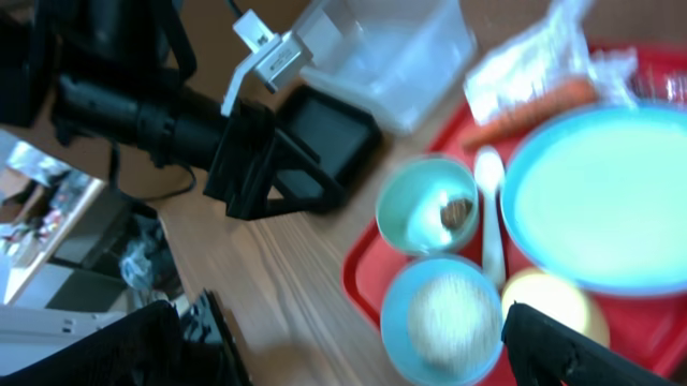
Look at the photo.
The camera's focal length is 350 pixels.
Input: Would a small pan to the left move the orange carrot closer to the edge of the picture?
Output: yes
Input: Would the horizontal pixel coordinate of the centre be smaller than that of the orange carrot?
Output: yes
